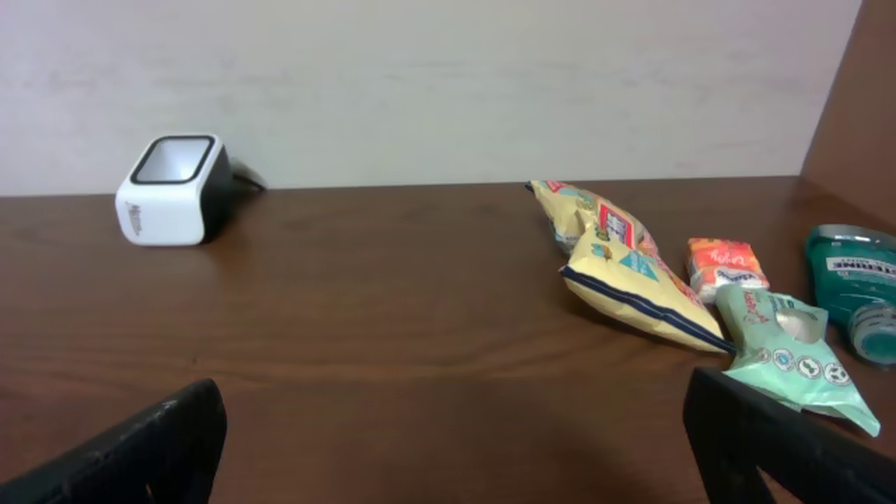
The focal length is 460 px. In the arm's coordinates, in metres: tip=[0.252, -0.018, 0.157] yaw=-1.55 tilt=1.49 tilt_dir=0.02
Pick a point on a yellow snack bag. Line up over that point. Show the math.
Yellow snack bag: at (625, 266)
Where the gripper would land: below the picture
Error right in the picture ≈ 0.125 m
Error up in the picture ≈ 0.211 m
Picture right, in the arm's axes = (cos(yaw), sin(yaw)) = (cos(-1.55), sin(-1.55)) = (0.021, -1.000)
Picture up, in the arm's axes = (-sin(yaw), cos(yaw)) = (1.000, 0.021)
Move = error right × picture right + error up × picture up = 0.125 × (0.021, -1.000) + 0.211 × (1.000, 0.021) = (0.214, -0.121) m
New position = tip + move = (0.252, -0.018) + (0.214, -0.121) = (0.466, -0.139) m
Distance to move = √(0.214² + (-0.121)²) = 0.246 m
Already lined up (within 0.02 m)? 0.246 ≥ 0.02, so no
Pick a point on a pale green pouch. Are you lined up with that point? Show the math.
Pale green pouch: at (787, 354)
Where the gripper would land: below the picture
Error right in the picture ≈ 0.219 m
Error up in the picture ≈ 0.159 m
Picture right, in the arm's axes = (cos(yaw), sin(yaw)) = (cos(-1.55), sin(-1.55)) = (0.021, -1.000)
Picture up, in the arm's axes = (-sin(yaw), cos(yaw)) = (1.000, 0.021)
Move = error right × picture right + error up × picture up = 0.219 × (0.021, -1.000) + 0.159 × (1.000, 0.021) = (0.164, -0.216) m
New position = tip + move = (0.252, -0.018) + (0.164, -0.216) = (0.416, -0.234) m
Distance to move = √(0.164² + (-0.216)²) = 0.271 m
Lined up (within 0.02 m)? 0.271 ≥ 0.02, so no
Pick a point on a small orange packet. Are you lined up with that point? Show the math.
Small orange packet: at (725, 263)
Where the gripper would land: below the picture
Error right in the picture ≈ 0.240 m
Error up in the picture ≈ 0.273 m
Picture right, in the arm's axes = (cos(yaw), sin(yaw)) = (cos(-1.55), sin(-1.55)) = (0.021, -1.000)
Picture up, in the arm's axes = (-sin(yaw), cos(yaw)) = (1.000, 0.021)
Move = error right × picture right + error up × picture up = 0.240 × (0.021, -1.000) + 0.273 × (1.000, 0.021) = (0.278, -0.234) m
New position = tip + move = (0.252, -0.018) + (0.278, -0.234) = (0.530, -0.252) m
Distance to move = √(0.278² + (-0.234)²) = 0.363 m
Lined up (within 0.02 m)? 0.363 ≥ 0.02, so no
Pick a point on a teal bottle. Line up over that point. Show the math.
Teal bottle: at (854, 291)
Where the gripper would land: below the picture
Error right in the picture ≈ 0.316 m
Error up in the picture ≈ 0.228 m
Picture right, in the arm's axes = (cos(yaw), sin(yaw)) = (cos(-1.55), sin(-1.55)) = (0.021, -1.000)
Picture up, in the arm's axes = (-sin(yaw), cos(yaw)) = (1.000, 0.021)
Move = error right × picture right + error up × picture up = 0.316 × (0.021, -1.000) + 0.228 × (1.000, 0.021) = (0.235, -0.311) m
New position = tip + move = (0.252, -0.018) + (0.235, -0.311) = (0.487, -0.329) m
Distance to move = √(0.235² + (-0.311)²) = 0.390 m
Already lined up (within 0.02 m)? 0.390 ≥ 0.02, so no
